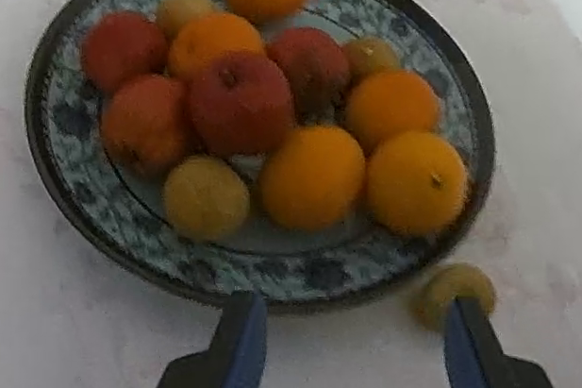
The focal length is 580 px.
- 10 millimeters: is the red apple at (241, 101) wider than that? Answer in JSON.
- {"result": true}
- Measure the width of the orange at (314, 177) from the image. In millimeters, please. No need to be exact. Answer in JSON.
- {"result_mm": 32}
